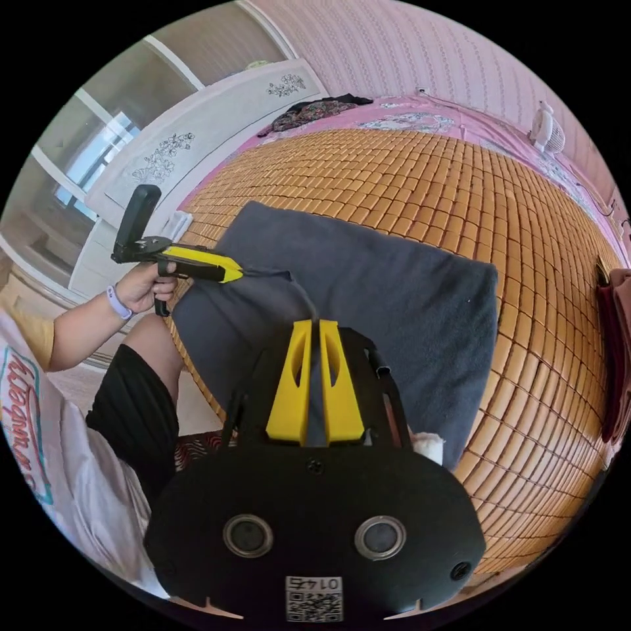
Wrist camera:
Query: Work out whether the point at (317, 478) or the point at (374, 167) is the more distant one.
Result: point at (374, 167)
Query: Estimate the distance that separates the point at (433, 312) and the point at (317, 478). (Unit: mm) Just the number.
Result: 150
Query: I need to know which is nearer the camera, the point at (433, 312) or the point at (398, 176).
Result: point at (433, 312)
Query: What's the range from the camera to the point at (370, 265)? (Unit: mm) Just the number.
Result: 180
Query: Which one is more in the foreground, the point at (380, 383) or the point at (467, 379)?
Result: point at (380, 383)
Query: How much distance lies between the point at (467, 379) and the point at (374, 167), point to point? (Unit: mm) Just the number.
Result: 353
